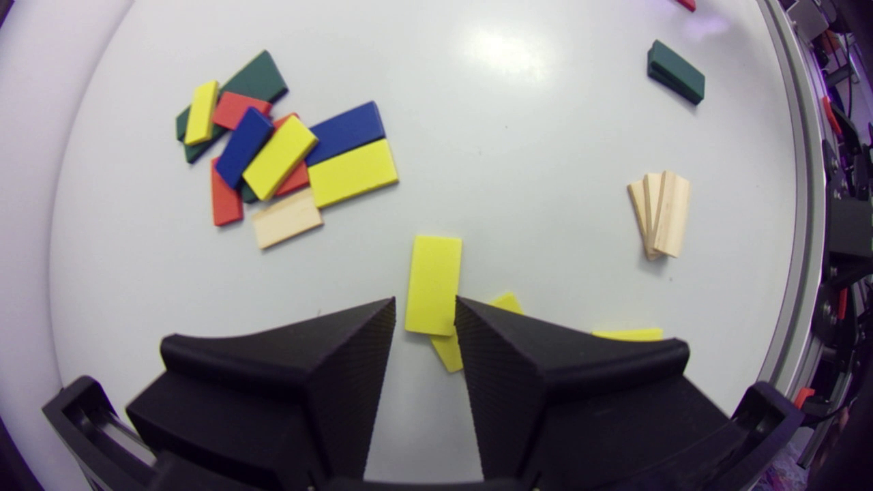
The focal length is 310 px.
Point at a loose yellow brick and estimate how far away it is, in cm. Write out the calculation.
Position in the image: (434, 282)
Edges: (429, 334), (437, 237)
Size in the image = sqrt((437 - 429)^2 + (334 - 237)^2) = 97 px
Actual size: about 4.2 cm
Distance = focal length * actual size / size in the image = 310 * 4.2 / 97 = 13.4 cm
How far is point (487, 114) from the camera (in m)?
0.142
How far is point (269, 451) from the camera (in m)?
0.033
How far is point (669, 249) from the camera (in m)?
0.113
